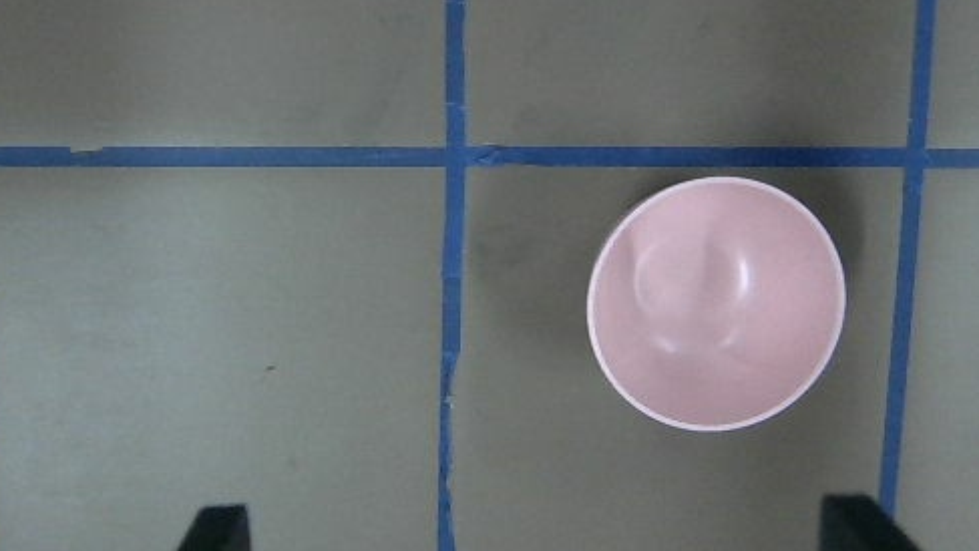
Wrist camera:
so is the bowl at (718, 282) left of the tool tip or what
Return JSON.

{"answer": false}

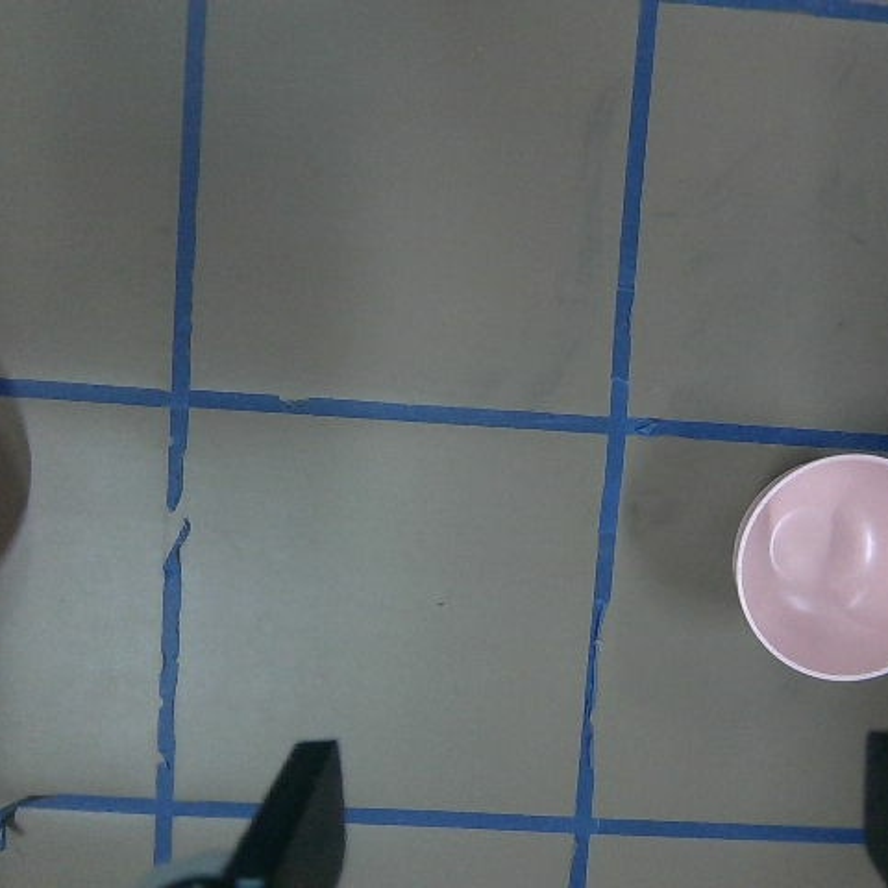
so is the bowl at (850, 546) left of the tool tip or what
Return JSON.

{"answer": false}

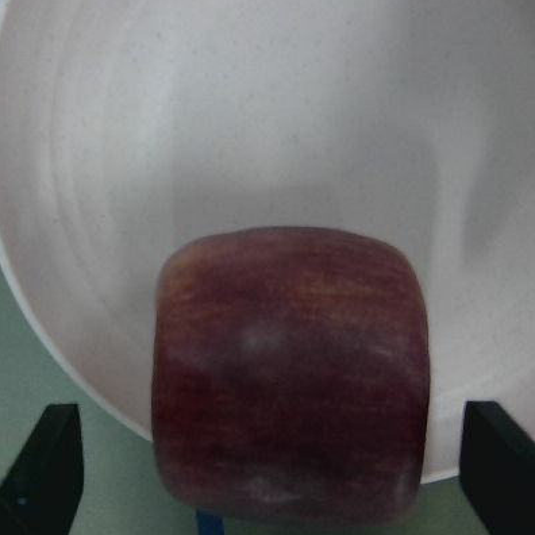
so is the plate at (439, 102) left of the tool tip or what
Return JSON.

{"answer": false}

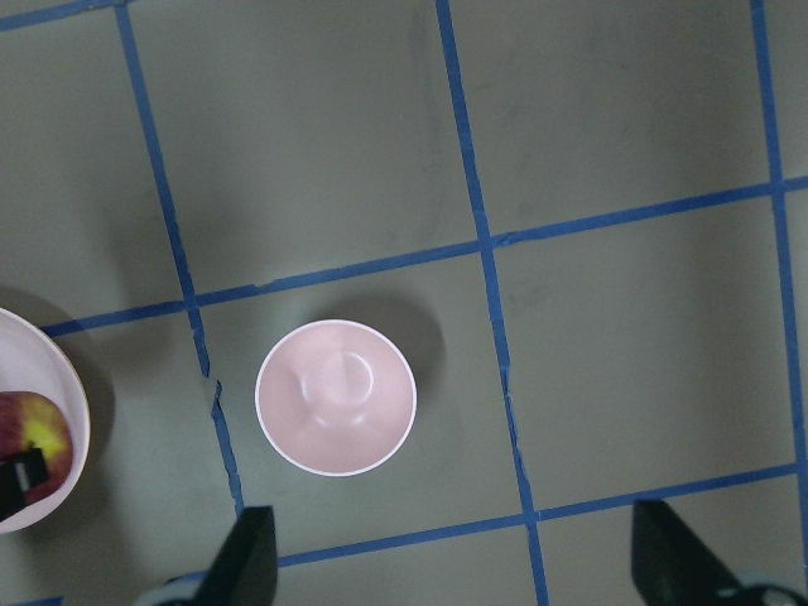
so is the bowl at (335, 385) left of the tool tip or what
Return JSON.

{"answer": true}

